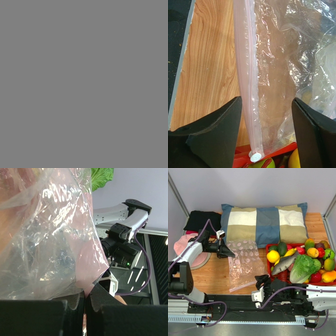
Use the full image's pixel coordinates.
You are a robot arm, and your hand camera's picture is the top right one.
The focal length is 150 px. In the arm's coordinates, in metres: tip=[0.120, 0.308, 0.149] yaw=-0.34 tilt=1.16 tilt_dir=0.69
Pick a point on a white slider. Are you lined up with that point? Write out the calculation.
White slider: at (255, 156)
Going straight down, the gripper lands at: (202, 96)
Gap right in the picture ≈ 0.019 m
Gap up in the picture ≈ -0.072 m
Picture right, in the arm's axes = (cos(yaw), sin(yaw)) = (cos(-0.34), sin(-0.34)) = (0.943, -0.333)
Picture up, in the arm's axes = (-sin(yaw), cos(yaw)) = (0.333, 0.943)
Move = gap right × picture right + gap up × picture up = 0.019 × (0.943, -0.333) + (-0.072) × (0.333, 0.943) = (-0.006, -0.074) m
Goal = tip + move = (0.120, 0.308) + (-0.006, -0.074) = (0.114, 0.234) m
Distance to move = √((-0.006)² + (-0.074)²) = 0.074 m
Lined up (within 0.02 m)? 0.074 ≥ 0.02, so no
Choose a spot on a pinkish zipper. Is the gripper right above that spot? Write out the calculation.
Pinkish zipper: at (247, 70)
Going straight down, the gripper lands at: (202, 96)
Gap right in the picture ≈ -0.013 m, ignoring height (the point only appears right of the landing spot because of the viewpoint)
Gap up in the picture ≈ 0.030 m
Picture right, in the arm's axes = (cos(yaw), sin(yaw)) = (cos(-0.34), sin(-0.34)) = (0.943, -0.333)
Picture up, in the arm's axes = (-sin(yaw), cos(yaw)) = (0.333, 0.943)
Move = gap right × picture right + gap up × picture up = -0.013 × (0.943, -0.333) + 0.030 × (0.333, 0.943) = (-0.002, 0.033) m
Goal = tip + move = (0.120, 0.308) + (-0.002, 0.033) = (0.118, 0.341) m
Distance to move = √((-0.002)² + 0.033²) = 0.033 m
Lined up (within 0.02 m)? 0.033 ≥ 0.02, so no
